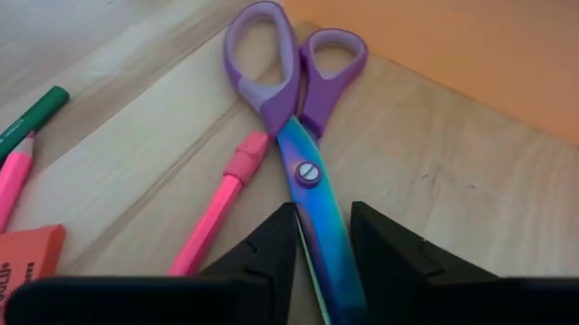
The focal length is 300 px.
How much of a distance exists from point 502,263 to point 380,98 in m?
0.08

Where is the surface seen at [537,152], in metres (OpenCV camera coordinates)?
(0.097, -0.004, 0.114)

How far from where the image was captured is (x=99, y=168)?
0.11 metres

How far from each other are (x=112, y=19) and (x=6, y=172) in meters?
0.09

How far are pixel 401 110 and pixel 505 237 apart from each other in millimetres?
60

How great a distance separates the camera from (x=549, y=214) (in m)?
0.10

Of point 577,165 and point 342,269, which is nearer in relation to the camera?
point 342,269

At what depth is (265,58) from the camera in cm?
14.0

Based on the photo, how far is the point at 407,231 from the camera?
3.11 inches

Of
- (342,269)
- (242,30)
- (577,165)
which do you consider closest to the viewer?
(342,269)

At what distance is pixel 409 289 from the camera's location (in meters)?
0.06

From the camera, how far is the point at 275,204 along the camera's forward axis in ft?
0.36

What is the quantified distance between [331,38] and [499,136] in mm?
85

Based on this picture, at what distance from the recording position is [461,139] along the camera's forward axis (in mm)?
117

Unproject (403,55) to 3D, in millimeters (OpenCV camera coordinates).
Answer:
(53, -50, 137)

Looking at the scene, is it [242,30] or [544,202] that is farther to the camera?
[242,30]

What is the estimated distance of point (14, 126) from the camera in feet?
0.37
